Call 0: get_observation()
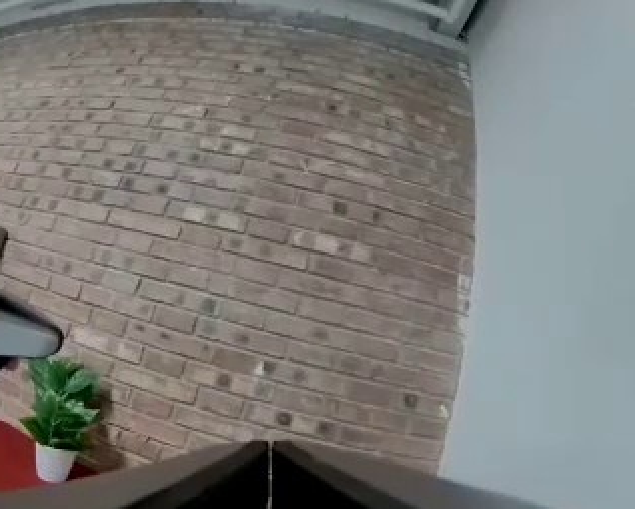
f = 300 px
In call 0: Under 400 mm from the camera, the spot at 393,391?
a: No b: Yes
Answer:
a
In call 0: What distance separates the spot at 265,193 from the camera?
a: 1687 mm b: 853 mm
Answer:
b
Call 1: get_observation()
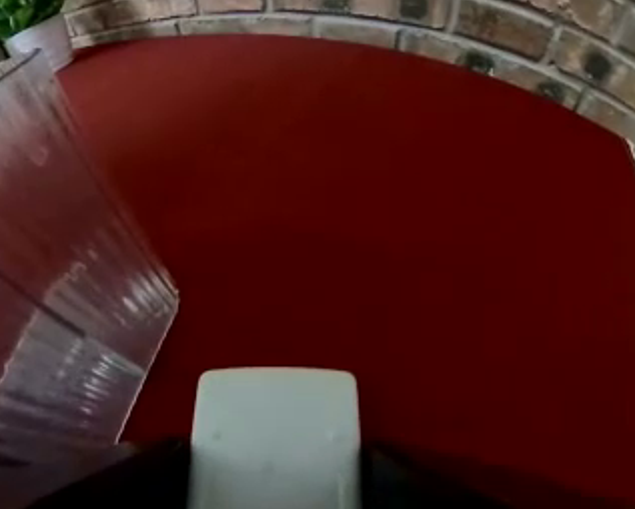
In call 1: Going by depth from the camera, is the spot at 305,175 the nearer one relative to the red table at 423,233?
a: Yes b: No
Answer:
b
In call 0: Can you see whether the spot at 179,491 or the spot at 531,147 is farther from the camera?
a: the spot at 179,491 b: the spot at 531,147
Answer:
b
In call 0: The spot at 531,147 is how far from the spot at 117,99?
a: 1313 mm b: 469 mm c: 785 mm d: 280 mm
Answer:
a
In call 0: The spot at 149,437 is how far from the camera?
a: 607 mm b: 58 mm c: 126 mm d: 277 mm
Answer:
a
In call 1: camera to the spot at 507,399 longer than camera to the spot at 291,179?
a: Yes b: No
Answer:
b
